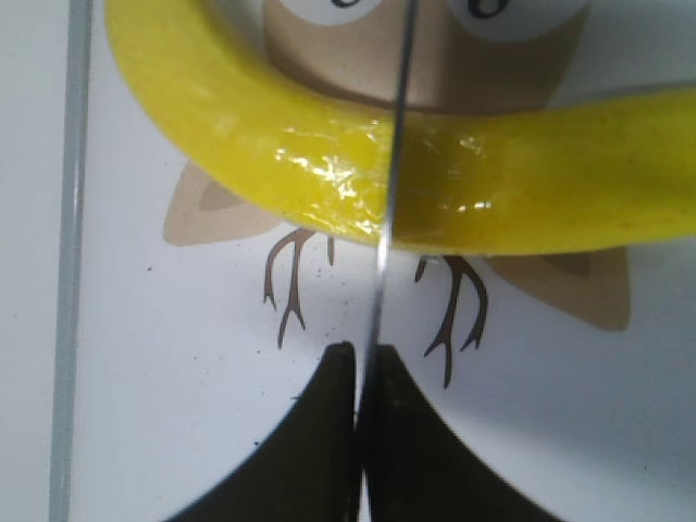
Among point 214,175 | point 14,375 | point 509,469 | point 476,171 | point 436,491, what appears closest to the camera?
point 436,491

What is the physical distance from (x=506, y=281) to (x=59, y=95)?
157 mm

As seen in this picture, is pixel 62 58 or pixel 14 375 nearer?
pixel 62 58

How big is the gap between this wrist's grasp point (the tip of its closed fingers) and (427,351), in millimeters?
45

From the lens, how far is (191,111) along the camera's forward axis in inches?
5.27

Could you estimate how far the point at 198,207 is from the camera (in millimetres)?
171

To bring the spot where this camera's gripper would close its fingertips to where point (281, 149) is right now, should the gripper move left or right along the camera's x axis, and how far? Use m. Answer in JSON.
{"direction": "left", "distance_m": 0.018}

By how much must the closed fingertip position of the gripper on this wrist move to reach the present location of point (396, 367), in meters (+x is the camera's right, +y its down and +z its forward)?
(0.007, -0.008, -0.016)

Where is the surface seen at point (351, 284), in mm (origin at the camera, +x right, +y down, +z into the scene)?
(1, 13, 162)

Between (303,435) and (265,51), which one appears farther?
(265,51)

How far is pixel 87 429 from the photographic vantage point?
195mm

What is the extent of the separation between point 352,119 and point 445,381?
0.083 metres

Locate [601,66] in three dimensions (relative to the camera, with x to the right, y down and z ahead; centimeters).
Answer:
(6.5, -4.5, 13.8)

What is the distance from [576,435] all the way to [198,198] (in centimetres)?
13.3

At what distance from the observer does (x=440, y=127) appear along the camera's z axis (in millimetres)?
120

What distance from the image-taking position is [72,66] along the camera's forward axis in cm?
17.6

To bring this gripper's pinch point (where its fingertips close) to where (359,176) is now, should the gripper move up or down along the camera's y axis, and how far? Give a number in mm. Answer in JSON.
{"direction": "up", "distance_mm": 47}

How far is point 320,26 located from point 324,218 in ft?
0.201

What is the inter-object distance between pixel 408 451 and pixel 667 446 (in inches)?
4.30

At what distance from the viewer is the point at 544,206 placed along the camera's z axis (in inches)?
4.49

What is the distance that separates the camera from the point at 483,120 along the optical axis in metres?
0.120

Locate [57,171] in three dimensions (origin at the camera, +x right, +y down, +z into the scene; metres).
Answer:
(-0.100, -0.025, 0.186)

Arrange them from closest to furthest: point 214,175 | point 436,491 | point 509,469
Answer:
point 436,491, point 214,175, point 509,469

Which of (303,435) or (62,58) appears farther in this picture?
(62,58)

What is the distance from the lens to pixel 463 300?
0.508ft

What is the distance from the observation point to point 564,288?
14.8 cm

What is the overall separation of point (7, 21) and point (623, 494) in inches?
9.64
